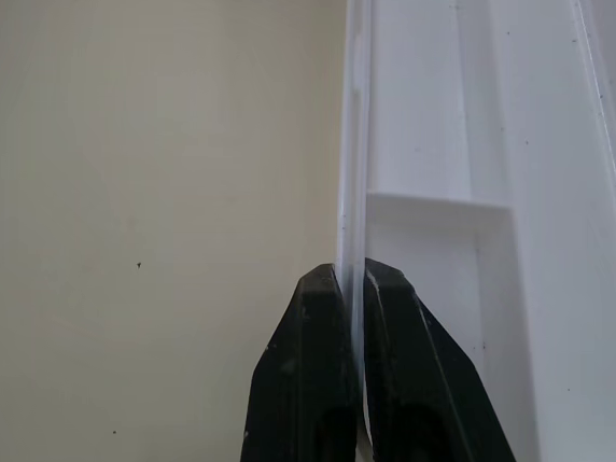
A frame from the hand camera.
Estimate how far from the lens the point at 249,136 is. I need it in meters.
0.135 meters.
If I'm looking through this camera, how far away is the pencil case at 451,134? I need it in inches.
4.9 inches.
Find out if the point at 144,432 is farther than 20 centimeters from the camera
No.
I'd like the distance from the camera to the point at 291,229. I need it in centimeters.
12.0 centimeters.
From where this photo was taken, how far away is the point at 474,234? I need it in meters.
0.114 meters.
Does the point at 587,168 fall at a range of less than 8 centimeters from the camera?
No.
